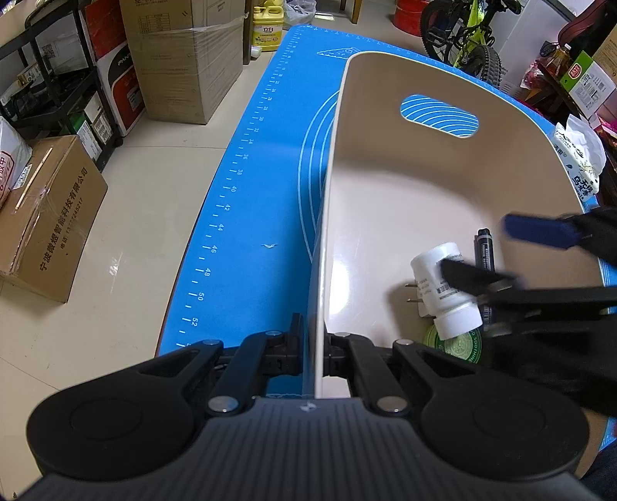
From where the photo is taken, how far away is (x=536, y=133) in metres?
0.19

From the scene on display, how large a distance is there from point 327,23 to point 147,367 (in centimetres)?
204.1

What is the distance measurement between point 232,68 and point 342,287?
3.538 feet

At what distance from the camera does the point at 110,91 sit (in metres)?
0.65

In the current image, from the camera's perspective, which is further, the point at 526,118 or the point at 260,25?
the point at 260,25

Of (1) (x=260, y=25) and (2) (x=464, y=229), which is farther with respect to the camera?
(1) (x=260, y=25)

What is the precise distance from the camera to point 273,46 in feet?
3.69

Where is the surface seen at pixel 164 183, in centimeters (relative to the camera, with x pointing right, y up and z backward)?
(-44.2, 20.6, -77.5)

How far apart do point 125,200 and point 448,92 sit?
0.86 meters

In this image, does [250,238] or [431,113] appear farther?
[431,113]

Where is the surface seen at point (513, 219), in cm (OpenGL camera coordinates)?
(13.6, 2.1, -15.8)

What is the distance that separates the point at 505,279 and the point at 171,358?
0.17m

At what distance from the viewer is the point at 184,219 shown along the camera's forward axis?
0.73 meters

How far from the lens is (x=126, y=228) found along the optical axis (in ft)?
2.28

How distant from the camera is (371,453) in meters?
0.04

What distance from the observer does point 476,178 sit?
26.7 centimetres

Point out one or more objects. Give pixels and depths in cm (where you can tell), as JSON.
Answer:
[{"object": "white pill bottle", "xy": [447, 289], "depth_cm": 17.5}, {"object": "blue measuring mat", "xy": [247, 216], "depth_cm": 23.8}, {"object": "dark marker pen", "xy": [484, 250]}, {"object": "white plug adapter", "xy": [418, 297]}, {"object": "green round lid", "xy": [459, 343], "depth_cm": 18.7}, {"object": "beige plastic bin", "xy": [386, 185], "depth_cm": 27.1}]

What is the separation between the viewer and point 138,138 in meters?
0.84
